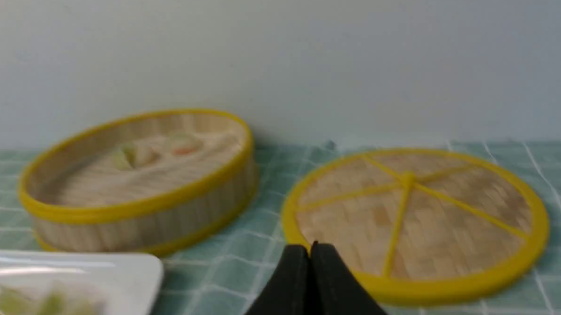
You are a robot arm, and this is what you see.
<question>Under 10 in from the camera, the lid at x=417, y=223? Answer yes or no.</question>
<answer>No</answer>
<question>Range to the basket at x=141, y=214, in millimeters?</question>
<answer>396</answer>
